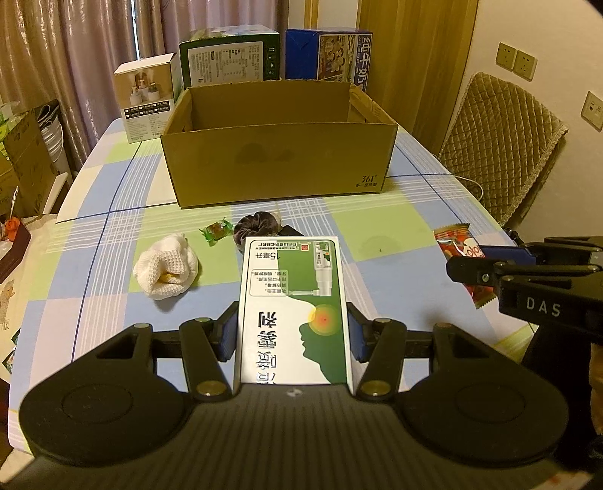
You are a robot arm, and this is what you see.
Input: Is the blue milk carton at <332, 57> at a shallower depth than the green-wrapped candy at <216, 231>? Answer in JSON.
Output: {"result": false}
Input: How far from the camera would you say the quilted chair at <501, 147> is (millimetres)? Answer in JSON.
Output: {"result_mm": 717}
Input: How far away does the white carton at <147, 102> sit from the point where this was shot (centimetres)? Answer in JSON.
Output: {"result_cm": 50.9}
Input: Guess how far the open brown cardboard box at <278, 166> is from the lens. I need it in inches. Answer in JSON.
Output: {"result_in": 15.5}
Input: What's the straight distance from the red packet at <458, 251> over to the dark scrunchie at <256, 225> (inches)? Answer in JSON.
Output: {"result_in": 9.6}
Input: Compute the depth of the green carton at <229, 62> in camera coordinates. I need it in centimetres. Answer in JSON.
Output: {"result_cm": 47.4}
